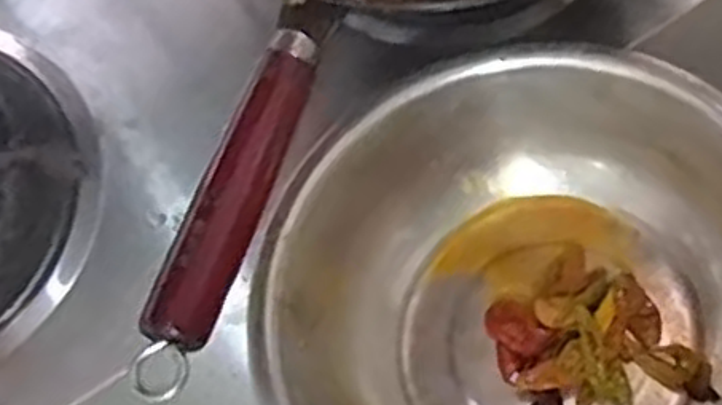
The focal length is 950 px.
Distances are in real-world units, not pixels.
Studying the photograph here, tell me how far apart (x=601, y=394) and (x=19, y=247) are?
14.68 inches

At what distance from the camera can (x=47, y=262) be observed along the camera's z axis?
67.0 cm

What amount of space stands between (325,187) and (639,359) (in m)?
0.200

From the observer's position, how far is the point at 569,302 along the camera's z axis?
0.535 meters

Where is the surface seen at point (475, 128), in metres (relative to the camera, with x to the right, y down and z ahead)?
(0.069, -0.044, 0.563)

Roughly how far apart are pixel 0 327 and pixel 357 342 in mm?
248

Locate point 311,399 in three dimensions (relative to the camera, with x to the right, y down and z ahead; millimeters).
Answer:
(-23, 103, 510)

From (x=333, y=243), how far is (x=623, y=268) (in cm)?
17.0

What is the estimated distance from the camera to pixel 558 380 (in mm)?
519

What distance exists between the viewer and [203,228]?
47.8cm

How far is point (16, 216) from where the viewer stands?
653mm

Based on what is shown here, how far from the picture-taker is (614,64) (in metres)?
0.520

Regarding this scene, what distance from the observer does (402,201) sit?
0.556 metres

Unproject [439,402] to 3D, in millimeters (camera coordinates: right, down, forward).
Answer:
(46, 115, 547)

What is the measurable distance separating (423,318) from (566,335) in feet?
0.294

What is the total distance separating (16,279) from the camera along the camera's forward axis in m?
0.650

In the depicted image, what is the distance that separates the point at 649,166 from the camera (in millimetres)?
540

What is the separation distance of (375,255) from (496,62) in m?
0.128
